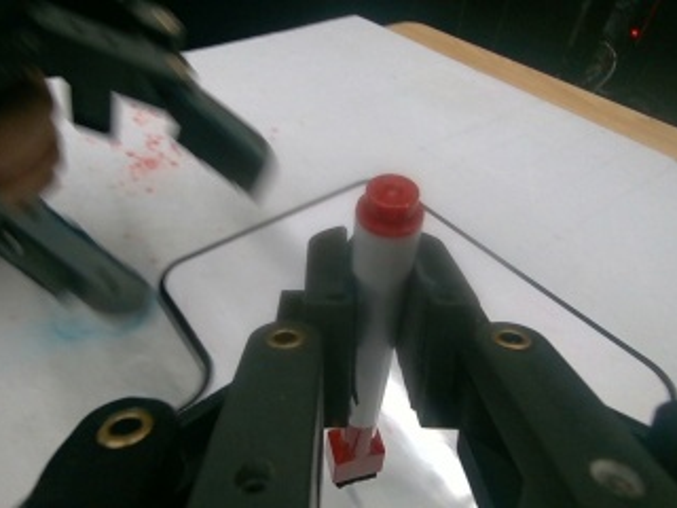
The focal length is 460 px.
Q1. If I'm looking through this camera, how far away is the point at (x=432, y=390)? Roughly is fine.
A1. ~8 centimetres.

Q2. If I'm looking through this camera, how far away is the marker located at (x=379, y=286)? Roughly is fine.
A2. ~9 centimetres.

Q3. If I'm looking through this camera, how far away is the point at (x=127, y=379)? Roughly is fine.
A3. ~20 centimetres.

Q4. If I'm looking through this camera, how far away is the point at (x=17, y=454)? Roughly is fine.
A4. ~17 centimetres.

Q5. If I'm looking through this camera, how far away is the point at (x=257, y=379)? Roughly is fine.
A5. ~6 centimetres.

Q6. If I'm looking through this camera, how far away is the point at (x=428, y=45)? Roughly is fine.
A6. ~52 centimetres.

